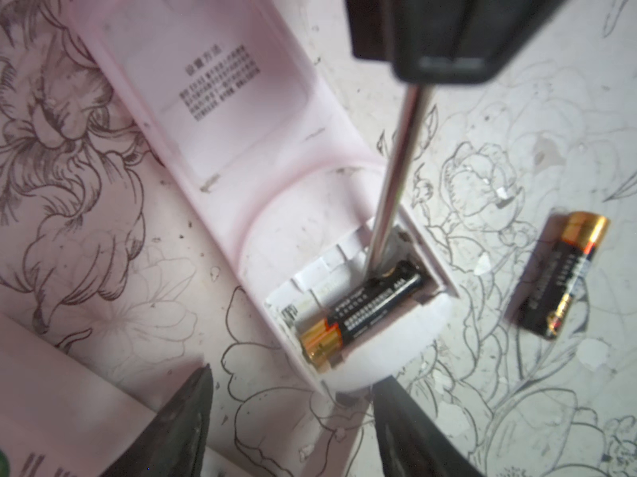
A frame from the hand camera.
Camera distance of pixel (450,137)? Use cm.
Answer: 10.3
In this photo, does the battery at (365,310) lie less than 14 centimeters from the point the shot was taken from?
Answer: Yes.
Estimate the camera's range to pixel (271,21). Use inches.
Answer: 3.1
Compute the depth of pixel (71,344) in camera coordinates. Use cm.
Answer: 9.1
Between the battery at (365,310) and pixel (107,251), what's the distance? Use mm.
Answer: 93
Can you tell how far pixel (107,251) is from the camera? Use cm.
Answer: 9.1
